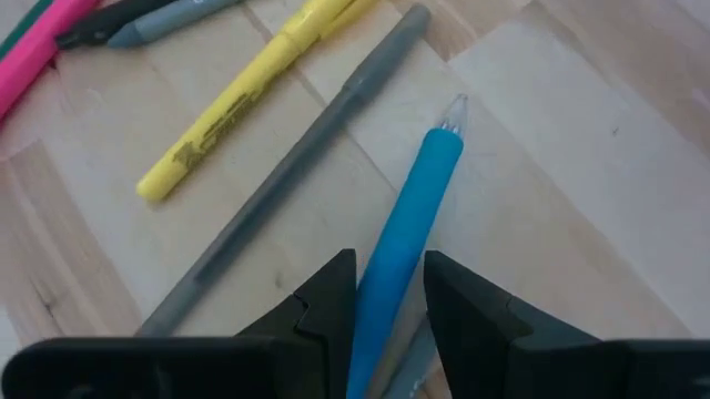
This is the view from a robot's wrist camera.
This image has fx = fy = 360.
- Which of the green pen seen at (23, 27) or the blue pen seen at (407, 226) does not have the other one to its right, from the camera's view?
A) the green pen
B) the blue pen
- B)
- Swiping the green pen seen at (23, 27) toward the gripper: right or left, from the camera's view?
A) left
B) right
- B)
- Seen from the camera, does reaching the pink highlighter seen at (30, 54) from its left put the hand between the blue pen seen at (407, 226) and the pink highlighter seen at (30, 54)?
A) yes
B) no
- B)
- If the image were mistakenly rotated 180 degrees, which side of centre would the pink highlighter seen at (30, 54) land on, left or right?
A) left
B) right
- B)
